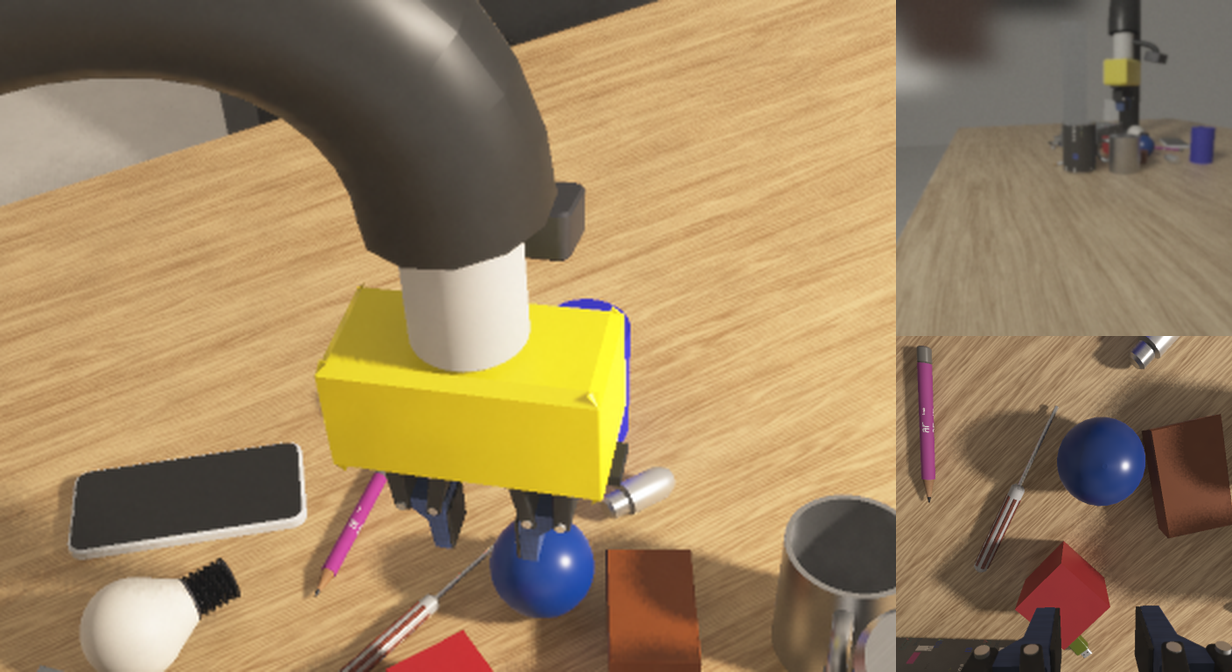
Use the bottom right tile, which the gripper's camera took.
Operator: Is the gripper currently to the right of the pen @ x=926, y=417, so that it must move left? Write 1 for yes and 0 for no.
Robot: 1
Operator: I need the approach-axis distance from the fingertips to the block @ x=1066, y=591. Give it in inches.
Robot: around 2.9 in
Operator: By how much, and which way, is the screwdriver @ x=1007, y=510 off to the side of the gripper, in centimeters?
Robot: left 6.0 cm
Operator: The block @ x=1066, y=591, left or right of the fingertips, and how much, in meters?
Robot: left 0.017 m
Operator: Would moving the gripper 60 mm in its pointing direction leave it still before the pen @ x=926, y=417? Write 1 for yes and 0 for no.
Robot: 1
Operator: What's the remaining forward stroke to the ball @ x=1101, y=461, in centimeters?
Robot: around 6.3 cm
